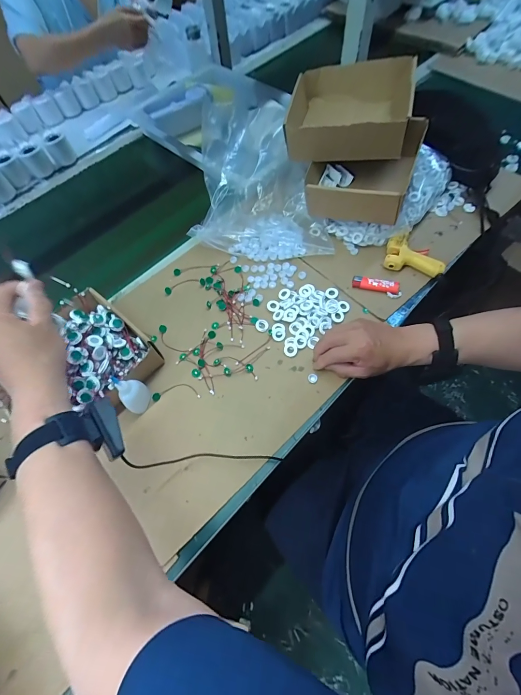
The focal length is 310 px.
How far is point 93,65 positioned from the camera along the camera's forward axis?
0.973 meters

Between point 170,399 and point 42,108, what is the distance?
0.971 metres

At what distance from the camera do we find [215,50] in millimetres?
871

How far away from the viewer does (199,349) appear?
0.549 metres

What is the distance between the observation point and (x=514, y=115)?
785mm

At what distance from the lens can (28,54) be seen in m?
0.817

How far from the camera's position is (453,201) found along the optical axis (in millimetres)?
661

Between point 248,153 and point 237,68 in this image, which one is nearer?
point 248,153

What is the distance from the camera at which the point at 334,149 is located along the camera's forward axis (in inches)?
22.19

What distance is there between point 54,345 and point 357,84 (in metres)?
0.711

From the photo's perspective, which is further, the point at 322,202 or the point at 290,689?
the point at 322,202

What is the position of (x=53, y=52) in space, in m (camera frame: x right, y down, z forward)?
(-0.543, -0.773, 0.818)

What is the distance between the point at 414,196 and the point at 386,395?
399 mm

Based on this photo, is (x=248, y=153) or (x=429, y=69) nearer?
(x=248, y=153)

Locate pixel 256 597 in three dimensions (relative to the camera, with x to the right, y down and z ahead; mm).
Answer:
(-11, 778, 970)

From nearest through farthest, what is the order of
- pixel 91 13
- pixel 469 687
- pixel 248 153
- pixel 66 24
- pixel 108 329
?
1. pixel 469 687
2. pixel 108 329
3. pixel 248 153
4. pixel 66 24
5. pixel 91 13

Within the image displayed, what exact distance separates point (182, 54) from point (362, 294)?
95.8 centimetres

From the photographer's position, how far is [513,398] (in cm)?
114.9

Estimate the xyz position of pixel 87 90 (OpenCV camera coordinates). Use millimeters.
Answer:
(-506, -754, 913)

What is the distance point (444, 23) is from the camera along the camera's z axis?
1.025 m

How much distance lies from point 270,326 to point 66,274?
0.472m

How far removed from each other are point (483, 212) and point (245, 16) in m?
1.085

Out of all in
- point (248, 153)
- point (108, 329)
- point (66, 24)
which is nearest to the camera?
point (108, 329)
